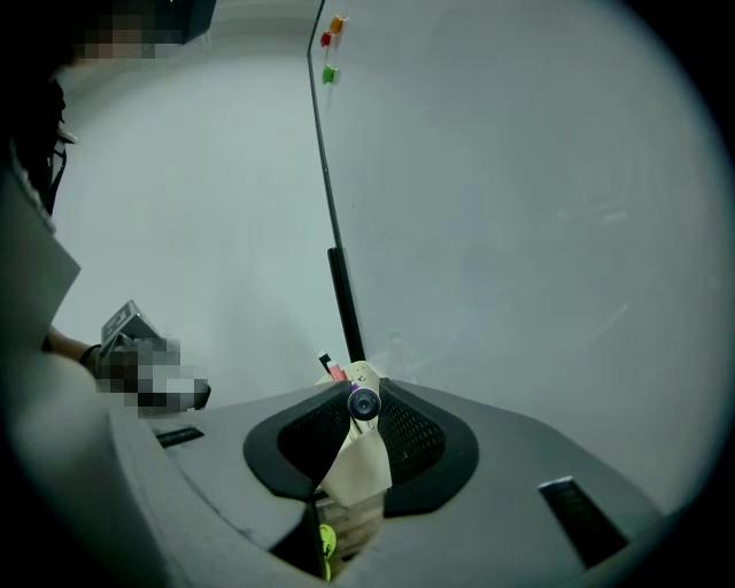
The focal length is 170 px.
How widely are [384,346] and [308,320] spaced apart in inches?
21.01

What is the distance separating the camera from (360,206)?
0.148 m

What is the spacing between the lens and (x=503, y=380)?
2.20 inches

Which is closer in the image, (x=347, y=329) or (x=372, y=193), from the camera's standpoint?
(x=372, y=193)

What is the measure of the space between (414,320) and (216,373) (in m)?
0.755

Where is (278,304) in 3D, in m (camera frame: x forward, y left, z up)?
(0.594, 0.330, -0.046)

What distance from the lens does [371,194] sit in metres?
0.123

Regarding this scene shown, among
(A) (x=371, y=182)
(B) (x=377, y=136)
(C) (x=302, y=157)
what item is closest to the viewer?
(B) (x=377, y=136)

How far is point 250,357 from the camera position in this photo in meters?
0.543

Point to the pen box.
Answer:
(356,466)

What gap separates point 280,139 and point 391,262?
918mm

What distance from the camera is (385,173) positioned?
0.330 feet

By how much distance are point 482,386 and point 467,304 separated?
40 millimetres

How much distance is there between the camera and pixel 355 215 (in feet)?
0.528

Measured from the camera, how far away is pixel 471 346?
0.230ft

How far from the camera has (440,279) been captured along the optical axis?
8.1cm

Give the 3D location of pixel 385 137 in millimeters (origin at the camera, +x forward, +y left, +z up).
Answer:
(89, -11, 99)
